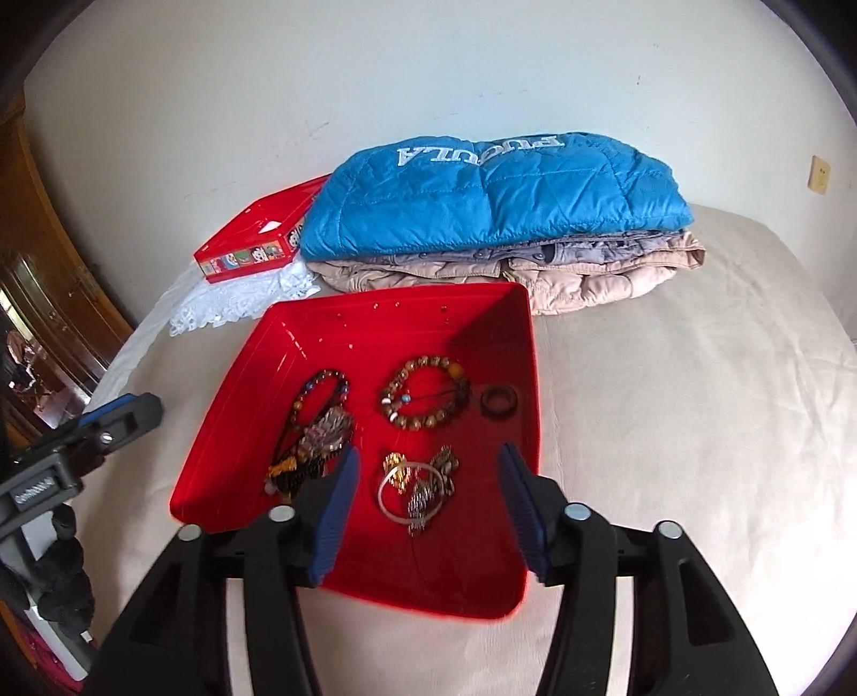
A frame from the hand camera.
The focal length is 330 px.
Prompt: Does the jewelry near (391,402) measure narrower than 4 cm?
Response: no

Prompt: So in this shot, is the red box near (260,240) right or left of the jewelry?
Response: left

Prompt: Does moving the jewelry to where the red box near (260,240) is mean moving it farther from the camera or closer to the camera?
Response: farther

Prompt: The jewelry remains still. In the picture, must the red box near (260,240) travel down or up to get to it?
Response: down

